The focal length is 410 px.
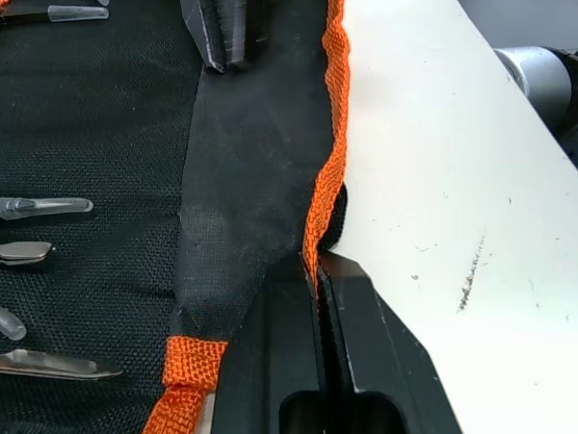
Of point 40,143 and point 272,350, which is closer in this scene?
point 272,350

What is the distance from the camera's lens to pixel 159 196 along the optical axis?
11.1cm

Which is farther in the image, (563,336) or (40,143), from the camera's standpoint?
(40,143)

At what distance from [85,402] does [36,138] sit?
8.5cm

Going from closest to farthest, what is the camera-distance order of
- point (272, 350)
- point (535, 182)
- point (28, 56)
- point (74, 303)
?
point (272, 350)
point (74, 303)
point (535, 182)
point (28, 56)

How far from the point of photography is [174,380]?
0.263 ft

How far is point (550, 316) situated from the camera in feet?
0.319

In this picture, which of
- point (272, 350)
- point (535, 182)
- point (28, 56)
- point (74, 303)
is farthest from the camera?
point (28, 56)

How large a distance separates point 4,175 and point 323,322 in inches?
4.10

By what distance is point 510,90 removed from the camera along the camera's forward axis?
0.137 m

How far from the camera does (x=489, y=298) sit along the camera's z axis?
100mm

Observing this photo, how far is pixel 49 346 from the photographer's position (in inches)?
3.42

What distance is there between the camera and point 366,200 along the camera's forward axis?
112mm

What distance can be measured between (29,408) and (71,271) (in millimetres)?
32

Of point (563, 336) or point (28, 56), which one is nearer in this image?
point (563, 336)

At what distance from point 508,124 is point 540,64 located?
0.245 m

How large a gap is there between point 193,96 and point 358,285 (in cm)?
9.0

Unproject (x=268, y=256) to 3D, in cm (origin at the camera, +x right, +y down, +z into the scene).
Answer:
(-0.5, 1.0, 10.0)

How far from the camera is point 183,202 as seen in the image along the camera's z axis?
0.359ft

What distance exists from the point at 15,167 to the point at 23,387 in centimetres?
6.8

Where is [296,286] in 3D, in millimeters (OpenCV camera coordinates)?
(1, 13, 75)

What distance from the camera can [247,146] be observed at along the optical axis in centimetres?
12.1

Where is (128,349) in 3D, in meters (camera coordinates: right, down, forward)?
(-0.035, 0.028, 0.086)
